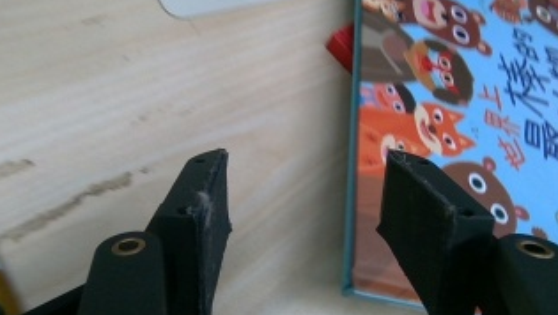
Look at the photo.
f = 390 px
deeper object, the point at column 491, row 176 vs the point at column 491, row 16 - the point at column 491, row 16
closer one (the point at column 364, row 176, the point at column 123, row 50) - the point at column 364, row 176
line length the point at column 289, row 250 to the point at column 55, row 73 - 130 millimetres
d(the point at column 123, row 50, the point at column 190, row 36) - 35 millimetres
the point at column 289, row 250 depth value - 169 millimetres
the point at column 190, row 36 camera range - 201 millimetres
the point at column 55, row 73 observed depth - 168 millimetres
